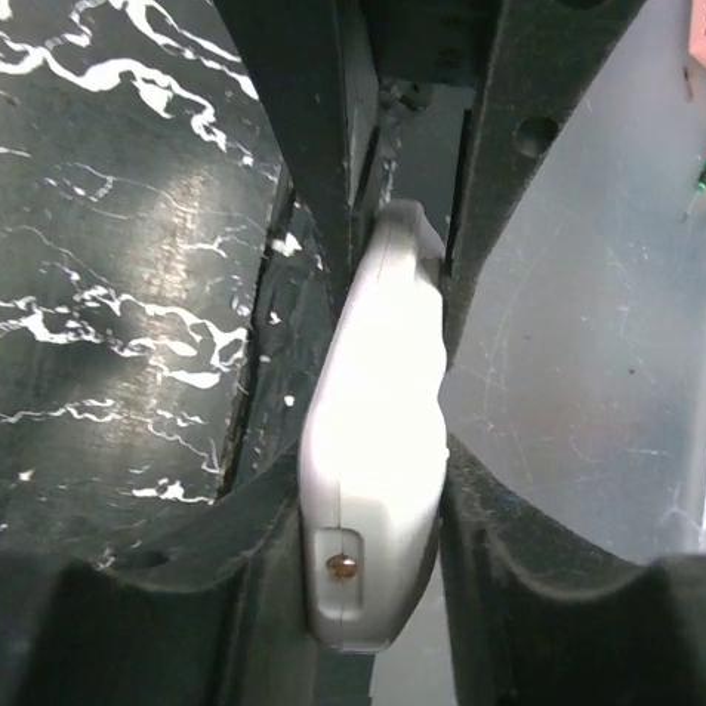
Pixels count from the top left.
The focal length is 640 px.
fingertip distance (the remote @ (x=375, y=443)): 4.3 cm
